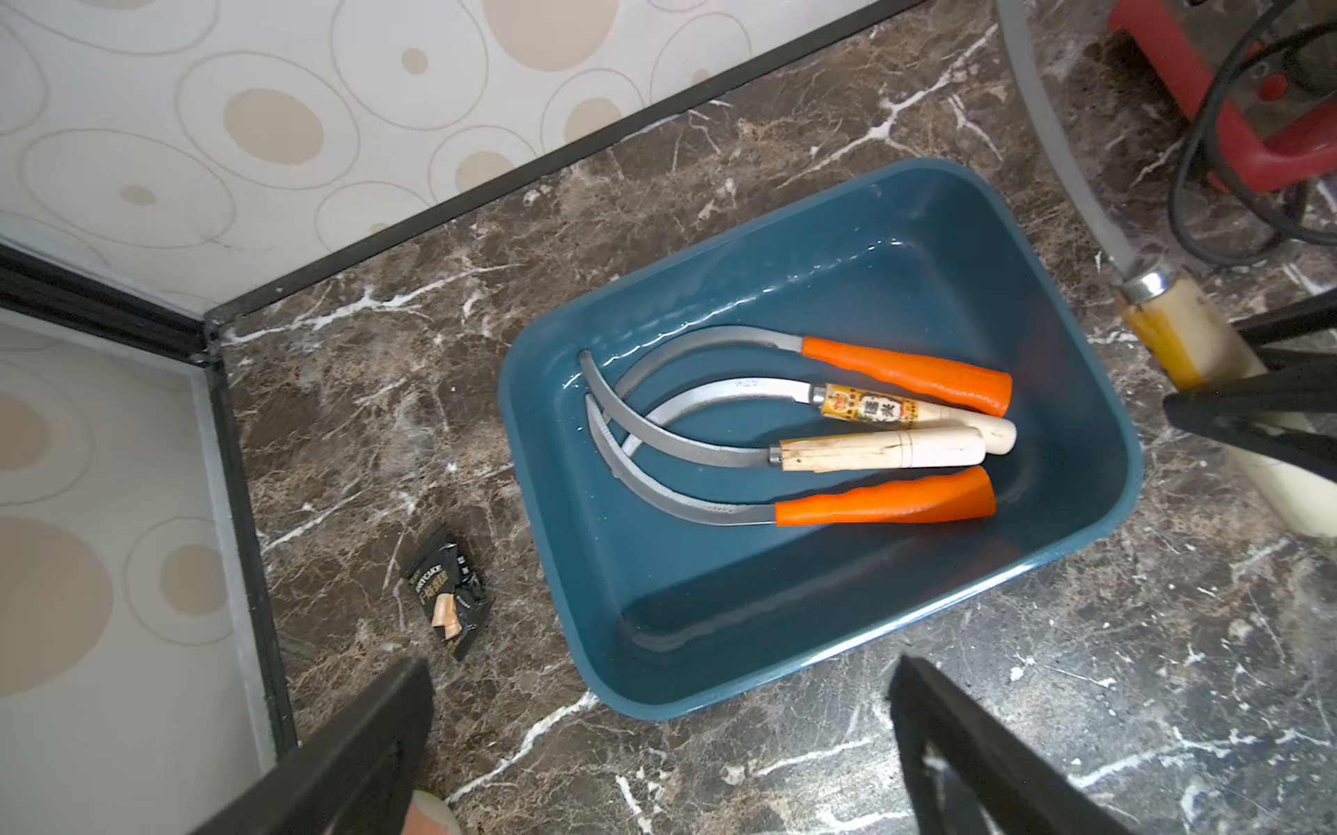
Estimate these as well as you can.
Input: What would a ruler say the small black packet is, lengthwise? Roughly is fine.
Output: approx. 74 mm
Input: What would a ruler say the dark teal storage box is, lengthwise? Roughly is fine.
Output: approx. 350 mm
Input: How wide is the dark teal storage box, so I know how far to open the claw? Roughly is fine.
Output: approx. 248 mm
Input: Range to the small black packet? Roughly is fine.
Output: approx. 339 mm
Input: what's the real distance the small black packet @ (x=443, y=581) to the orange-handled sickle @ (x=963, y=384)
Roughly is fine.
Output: approx. 395 mm
